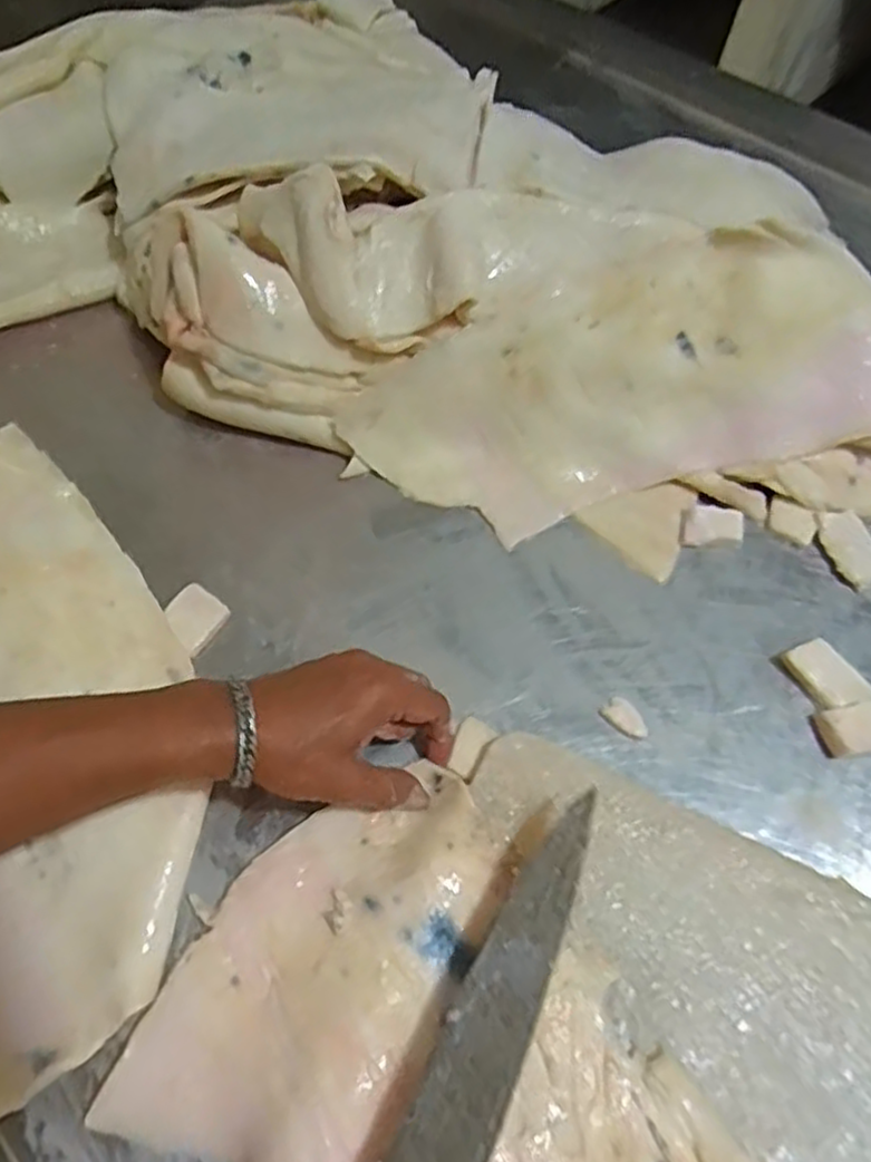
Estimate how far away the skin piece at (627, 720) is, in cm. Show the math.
Endpoints: (608, 700), (646, 738)
Actual size ≈ 3.2 cm
Apparent size = √((646 - 608)² + (738 - 700)²) = 54 px
Focal length ≈ 780 px
Distance from the camera = focal length · actual size / apparent size = 780 · 3.2 / 54 = 46.2 cm
